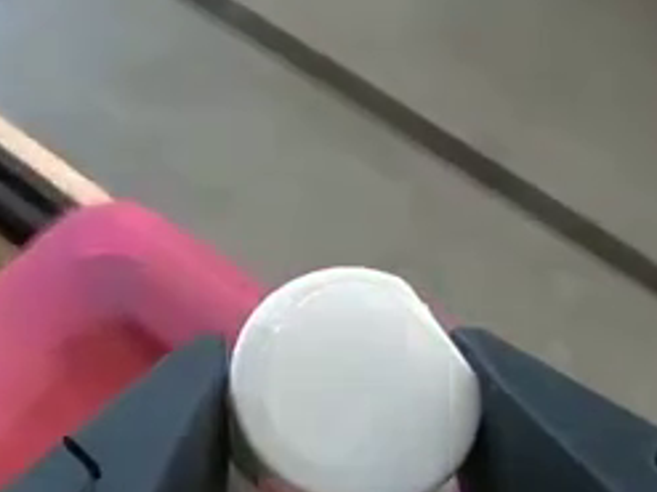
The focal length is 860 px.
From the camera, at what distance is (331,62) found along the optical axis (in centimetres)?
176.7

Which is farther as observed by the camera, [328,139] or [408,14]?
[408,14]

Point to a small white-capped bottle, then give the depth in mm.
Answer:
(347,392), 89 mm

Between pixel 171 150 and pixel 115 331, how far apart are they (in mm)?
1262

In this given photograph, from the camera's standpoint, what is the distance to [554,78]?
1.91m

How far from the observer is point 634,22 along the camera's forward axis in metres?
2.13

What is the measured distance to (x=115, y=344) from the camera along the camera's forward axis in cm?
29.0

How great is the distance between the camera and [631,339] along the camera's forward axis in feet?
4.98

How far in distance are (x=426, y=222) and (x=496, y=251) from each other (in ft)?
0.43

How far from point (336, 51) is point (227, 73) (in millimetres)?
254

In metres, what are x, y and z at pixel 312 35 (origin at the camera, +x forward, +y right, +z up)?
(1.807, -0.036, 0.441)

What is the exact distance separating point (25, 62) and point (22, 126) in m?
0.17

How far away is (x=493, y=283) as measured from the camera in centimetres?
151.4

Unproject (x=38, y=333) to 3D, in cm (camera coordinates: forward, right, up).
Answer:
(26.0, -8.9, -2.7)

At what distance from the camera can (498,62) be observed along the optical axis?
190.8cm

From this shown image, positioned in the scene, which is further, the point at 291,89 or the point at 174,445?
the point at 291,89

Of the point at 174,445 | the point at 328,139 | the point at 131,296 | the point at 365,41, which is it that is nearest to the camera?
the point at 174,445

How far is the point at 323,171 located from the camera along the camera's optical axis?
1576 mm
